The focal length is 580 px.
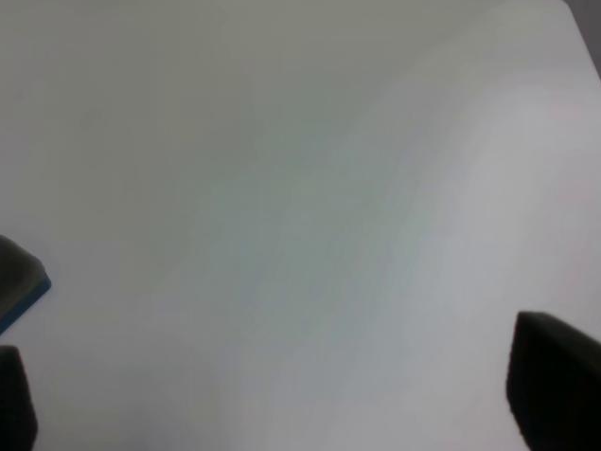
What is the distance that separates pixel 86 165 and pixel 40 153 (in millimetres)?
41

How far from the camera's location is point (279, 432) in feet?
1.170

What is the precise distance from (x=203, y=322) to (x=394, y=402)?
0.137 meters

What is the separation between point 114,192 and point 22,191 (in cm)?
7.0

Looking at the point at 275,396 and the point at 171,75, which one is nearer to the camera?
the point at 275,396

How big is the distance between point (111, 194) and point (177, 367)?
0.156 m

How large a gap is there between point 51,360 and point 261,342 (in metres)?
0.135

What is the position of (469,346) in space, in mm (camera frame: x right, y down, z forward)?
(116, 83, 396)

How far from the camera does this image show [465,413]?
0.368 metres

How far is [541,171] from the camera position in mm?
494

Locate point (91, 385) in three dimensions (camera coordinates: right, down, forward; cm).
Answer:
(-13.2, 10.1, 37.0)

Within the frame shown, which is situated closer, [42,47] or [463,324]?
[463,324]

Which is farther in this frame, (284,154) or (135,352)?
(284,154)

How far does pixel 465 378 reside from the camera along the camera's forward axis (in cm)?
38.2

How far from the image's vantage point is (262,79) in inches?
21.48

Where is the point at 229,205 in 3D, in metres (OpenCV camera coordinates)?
(-0.056, -0.016, 0.458)

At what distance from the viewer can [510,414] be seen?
37.0 centimetres

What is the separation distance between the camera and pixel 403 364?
0.386m

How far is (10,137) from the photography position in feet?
1.603

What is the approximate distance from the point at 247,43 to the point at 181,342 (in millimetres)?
318

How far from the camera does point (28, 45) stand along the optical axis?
55.8cm
